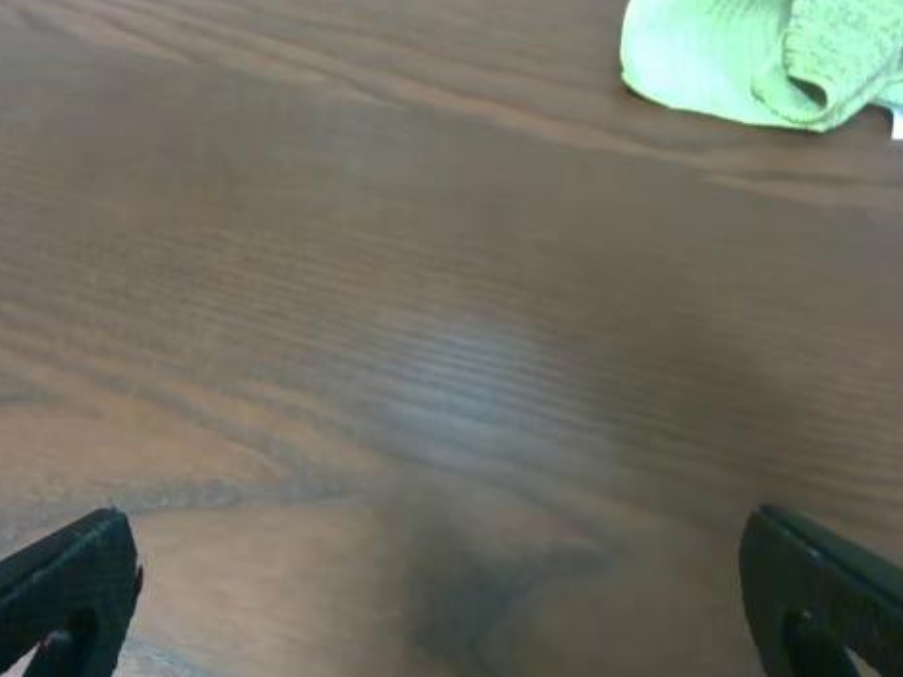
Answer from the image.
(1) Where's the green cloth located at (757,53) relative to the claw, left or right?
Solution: right
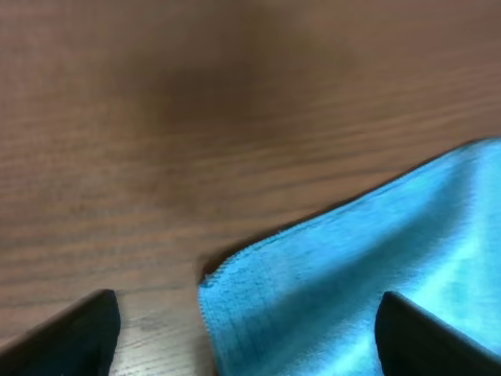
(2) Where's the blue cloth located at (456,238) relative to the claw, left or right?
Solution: right
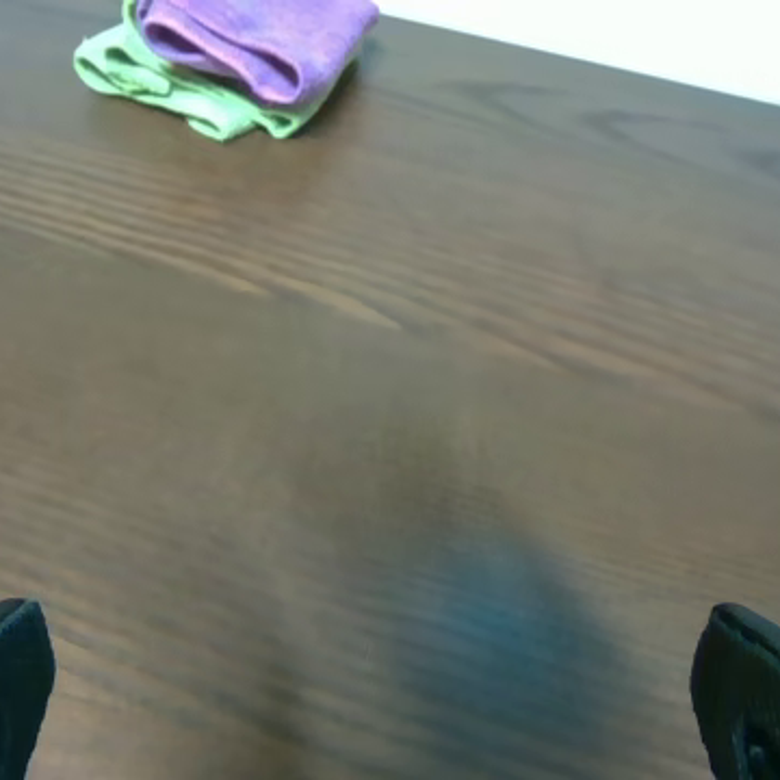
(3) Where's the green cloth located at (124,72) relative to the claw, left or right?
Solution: left
